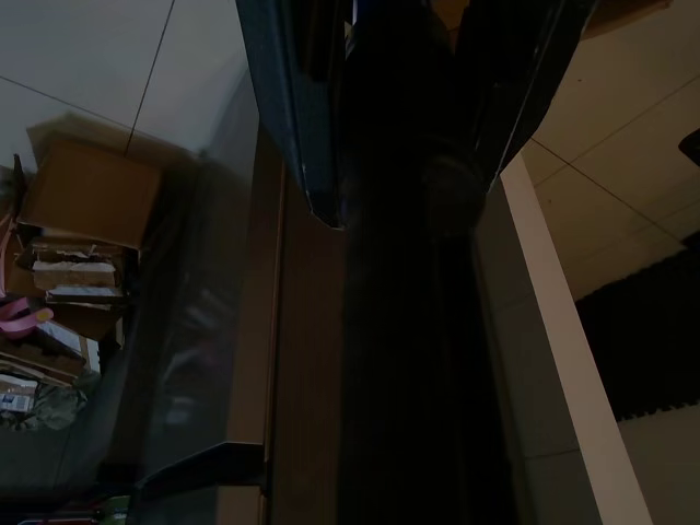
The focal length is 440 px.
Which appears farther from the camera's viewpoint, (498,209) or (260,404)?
(498,209)

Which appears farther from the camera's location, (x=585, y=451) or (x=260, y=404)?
(x=585, y=451)

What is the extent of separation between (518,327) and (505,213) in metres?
0.23

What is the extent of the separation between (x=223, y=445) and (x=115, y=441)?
0.68m

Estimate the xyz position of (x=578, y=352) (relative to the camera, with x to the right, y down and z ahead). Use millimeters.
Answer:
(402, 149, 758)

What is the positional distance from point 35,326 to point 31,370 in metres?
0.11

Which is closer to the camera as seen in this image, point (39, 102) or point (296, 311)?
point (296, 311)

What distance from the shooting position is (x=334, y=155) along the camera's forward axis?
0.07m

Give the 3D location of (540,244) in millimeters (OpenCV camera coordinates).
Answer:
(379, -47, 859)

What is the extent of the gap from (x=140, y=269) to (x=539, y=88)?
1107 millimetres

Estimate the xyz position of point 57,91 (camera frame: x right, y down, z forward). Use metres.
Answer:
(-0.622, -0.376, 0.913)

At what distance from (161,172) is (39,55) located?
0.31 m

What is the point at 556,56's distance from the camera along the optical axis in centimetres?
6.2

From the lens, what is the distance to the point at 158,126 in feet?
3.21

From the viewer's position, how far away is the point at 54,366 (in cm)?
107.2

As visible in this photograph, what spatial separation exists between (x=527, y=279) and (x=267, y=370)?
51.1 cm

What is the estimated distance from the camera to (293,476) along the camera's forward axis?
0.46 meters

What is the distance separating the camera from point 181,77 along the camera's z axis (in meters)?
0.89

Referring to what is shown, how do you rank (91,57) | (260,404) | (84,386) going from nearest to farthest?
1. (260,404)
2. (91,57)
3. (84,386)

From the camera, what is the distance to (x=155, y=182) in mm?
1020

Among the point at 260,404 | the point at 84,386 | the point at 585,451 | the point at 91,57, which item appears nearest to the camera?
the point at 260,404

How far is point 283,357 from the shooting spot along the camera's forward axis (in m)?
0.52

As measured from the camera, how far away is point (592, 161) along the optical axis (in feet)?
3.72
